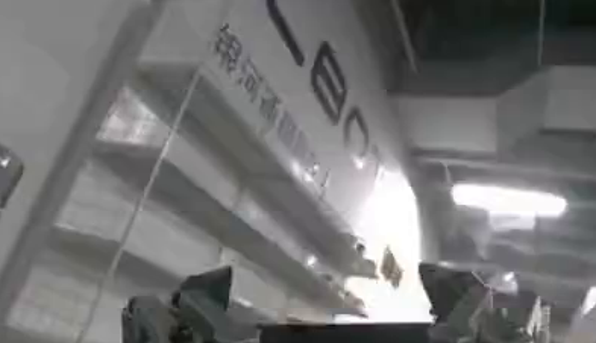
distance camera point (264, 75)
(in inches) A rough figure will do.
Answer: 98 inches
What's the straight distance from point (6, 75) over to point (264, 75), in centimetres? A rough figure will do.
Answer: 131 centimetres
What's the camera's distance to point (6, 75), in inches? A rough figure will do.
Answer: 54 inches
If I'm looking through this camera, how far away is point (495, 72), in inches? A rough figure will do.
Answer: 153 inches
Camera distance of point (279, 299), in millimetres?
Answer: 2832 millimetres
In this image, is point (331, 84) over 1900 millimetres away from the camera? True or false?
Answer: true
